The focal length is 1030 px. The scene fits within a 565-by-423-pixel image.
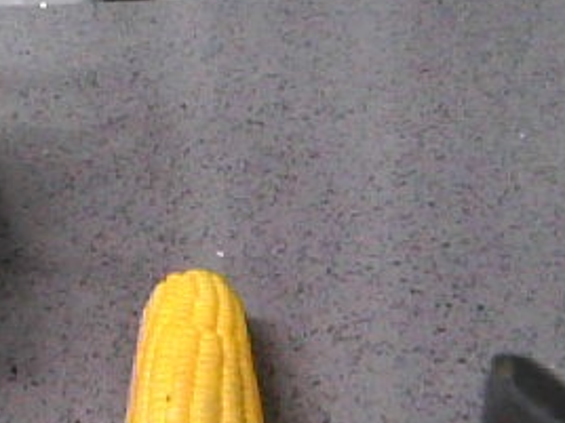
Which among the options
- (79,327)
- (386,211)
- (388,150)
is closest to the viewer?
(79,327)

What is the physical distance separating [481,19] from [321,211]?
19.9 cm

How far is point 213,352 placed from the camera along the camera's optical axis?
0.36m

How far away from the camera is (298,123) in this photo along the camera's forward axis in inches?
21.40

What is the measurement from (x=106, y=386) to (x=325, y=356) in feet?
0.29

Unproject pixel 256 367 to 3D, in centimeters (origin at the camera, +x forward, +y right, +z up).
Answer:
(41.3, -1.1, -6.1)

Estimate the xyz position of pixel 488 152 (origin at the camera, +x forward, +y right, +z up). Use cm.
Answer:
(51.5, 9.8, 2.9)

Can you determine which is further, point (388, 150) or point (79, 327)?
point (388, 150)

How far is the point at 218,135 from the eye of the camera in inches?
21.23

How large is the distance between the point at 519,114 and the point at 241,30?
0.18m

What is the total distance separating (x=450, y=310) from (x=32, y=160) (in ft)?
0.75

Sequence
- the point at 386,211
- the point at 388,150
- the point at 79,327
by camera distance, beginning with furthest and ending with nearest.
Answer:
1. the point at 388,150
2. the point at 386,211
3. the point at 79,327

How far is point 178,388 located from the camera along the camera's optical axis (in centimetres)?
34.3

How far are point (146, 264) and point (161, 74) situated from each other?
0.537ft

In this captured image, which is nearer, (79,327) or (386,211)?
(79,327)

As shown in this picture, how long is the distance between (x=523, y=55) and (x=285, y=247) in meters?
0.20

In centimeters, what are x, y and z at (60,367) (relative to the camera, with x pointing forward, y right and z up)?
(41.7, -9.0, -6.4)

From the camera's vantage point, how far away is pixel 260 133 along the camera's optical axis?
21.21 inches

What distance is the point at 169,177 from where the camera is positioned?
0.51 metres

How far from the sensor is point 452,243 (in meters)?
0.47

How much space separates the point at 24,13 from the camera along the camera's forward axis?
2.155 feet

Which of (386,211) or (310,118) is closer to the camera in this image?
(386,211)

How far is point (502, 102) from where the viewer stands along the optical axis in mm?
548
